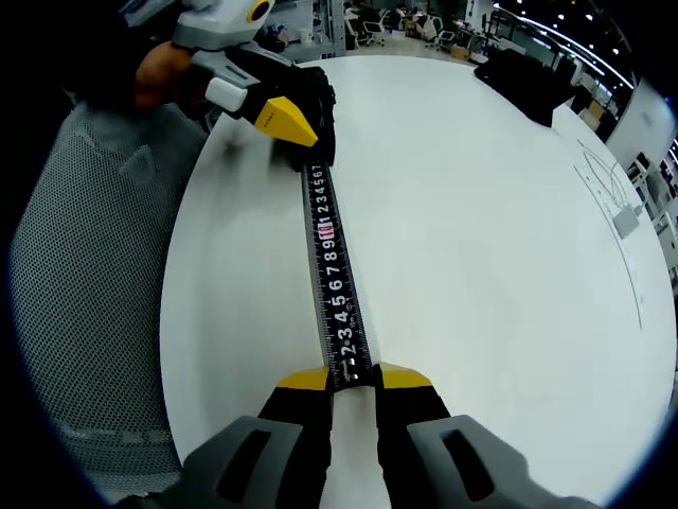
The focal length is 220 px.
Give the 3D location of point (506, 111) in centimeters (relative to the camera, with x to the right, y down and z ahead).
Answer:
(28.4, -26.6, 25.9)

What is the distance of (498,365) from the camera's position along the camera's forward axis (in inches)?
4.58

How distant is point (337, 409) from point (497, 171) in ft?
0.86

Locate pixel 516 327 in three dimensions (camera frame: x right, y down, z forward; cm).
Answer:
(12.3, 4.9, 12.6)

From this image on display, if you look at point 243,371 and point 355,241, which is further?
point 355,241

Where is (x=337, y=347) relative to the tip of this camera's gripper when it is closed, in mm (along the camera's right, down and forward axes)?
(-10, -14, -7)

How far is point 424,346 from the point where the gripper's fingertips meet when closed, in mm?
44

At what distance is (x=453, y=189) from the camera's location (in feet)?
0.58

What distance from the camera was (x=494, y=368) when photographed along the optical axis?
116 millimetres

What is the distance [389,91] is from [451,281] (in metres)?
0.30

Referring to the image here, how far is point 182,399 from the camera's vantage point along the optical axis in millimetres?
112

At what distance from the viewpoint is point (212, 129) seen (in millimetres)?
256

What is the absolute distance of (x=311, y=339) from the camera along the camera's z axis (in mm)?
133

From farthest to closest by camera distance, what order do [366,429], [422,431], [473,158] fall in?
[473,158]
[366,429]
[422,431]

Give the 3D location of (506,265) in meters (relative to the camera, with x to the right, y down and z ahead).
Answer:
(0.125, 0.004, 0.146)

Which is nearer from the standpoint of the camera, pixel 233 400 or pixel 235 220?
pixel 233 400

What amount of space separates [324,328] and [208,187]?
194 mm

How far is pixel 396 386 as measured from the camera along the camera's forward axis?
81mm

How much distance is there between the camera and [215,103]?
0.12 m

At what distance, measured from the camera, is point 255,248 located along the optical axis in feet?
0.53

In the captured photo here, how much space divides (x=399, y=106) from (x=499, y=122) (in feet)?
0.54

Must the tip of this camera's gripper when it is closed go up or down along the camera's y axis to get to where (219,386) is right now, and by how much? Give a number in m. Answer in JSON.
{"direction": "down", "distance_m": 0.025}

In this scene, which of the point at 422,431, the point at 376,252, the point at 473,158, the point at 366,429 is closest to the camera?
the point at 422,431

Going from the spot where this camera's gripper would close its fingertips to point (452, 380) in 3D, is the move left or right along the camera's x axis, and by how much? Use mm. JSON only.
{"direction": "right", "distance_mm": 62}

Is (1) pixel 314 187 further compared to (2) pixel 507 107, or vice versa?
(2) pixel 507 107

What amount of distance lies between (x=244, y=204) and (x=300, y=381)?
15.8 centimetres

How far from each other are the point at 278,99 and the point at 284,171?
75mm
